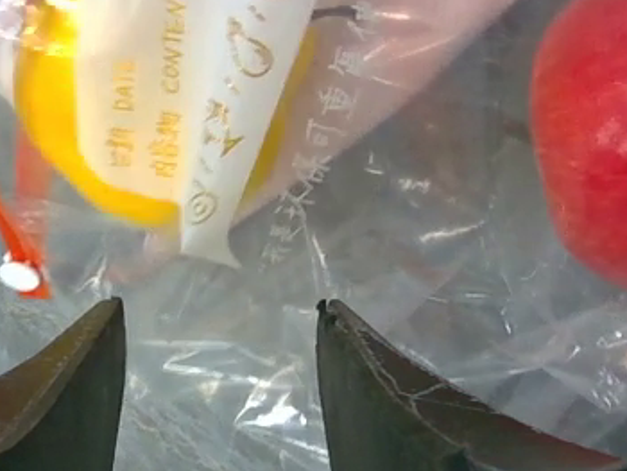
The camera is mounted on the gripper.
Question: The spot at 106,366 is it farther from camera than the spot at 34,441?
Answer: yes

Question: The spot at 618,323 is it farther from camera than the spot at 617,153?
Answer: yes

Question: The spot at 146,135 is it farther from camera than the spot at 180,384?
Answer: no

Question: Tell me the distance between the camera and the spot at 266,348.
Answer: 24.8 cm

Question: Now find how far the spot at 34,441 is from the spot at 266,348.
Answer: 17.4 cm

